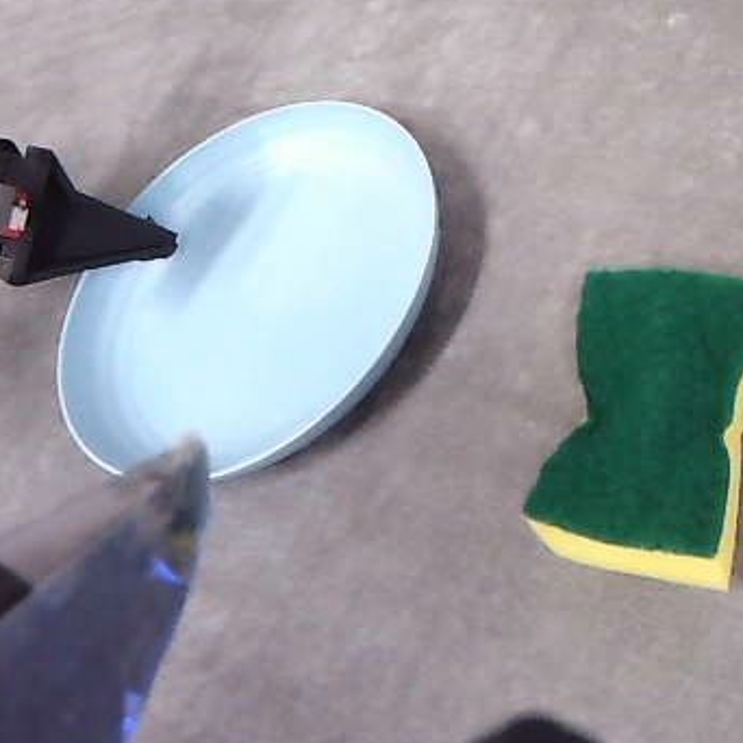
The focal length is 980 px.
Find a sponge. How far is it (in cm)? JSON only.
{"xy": [652, 418], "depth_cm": 32.2}
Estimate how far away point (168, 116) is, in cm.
58.6
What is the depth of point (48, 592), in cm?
8.0
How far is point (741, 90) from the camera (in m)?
0.425
